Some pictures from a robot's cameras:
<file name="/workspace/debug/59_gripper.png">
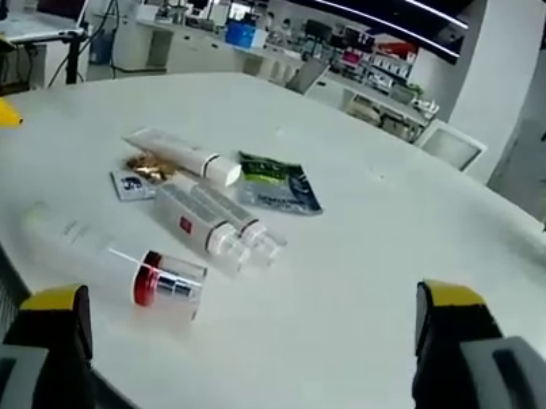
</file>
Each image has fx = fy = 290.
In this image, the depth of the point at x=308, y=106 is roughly 98.7 centimeters.
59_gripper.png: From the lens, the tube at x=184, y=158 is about 37.4 centimeters away.
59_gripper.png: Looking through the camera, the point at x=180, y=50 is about 259.4 centimeters away.
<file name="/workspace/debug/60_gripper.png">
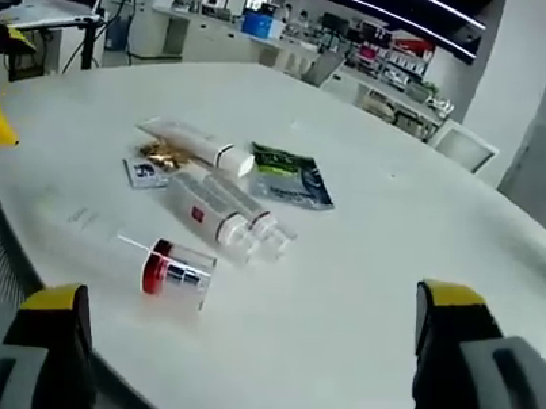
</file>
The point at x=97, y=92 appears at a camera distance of 44.3 centimeters.
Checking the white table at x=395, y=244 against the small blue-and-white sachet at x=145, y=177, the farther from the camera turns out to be the white table.
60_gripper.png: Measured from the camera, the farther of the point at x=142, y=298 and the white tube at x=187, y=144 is the white tube at x=187, y=144.
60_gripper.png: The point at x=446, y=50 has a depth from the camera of 393.0 centimeters.
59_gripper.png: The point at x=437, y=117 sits 238.9 centimeters from the camera.
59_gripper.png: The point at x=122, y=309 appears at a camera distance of 19.0 centimeters.
